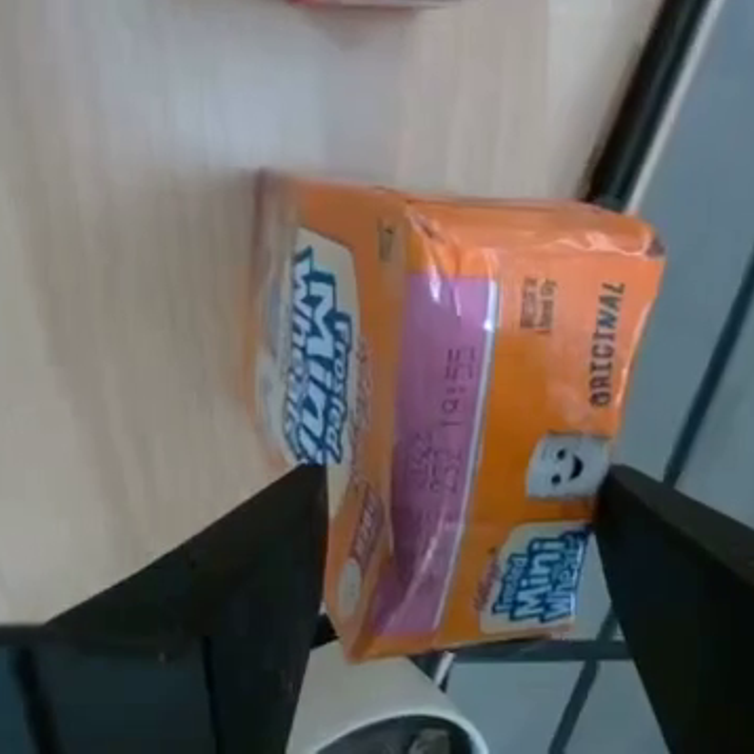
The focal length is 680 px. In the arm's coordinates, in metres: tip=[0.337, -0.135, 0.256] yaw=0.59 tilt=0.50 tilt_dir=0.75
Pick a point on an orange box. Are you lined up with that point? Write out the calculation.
Orange box: at (447, 321)
Where the gripper would land: (462, 494)
Error right in the picture ~ -0.012 m
Error up in the picture ~ 0.031 m
Picture right, in the arm's axes = (cos(yaw), sin(yaw)) = (cos(0.59), sin(0.59)) = (0.831, 0.556)
Picture up, in the arm's axes = (-sin(yaw), cos(yaw)) = (-0.556, 0.831)
Move = error right * picture right + error up * picture up = -0.012 * (0.831, 0.556) + 0.031 * (-0.556, 0.831) = (-0.027, 0.019) m
Target = tip + move = (0.337, -0.135) + (-0.027, 0.019) = (0.310, -0.116) m
Distance to move = sqrt((-0.027)**2 + 0.019**2) = 0.033 m
Lined up (within 0.02 m)? 0.033 >= 0.02, so no
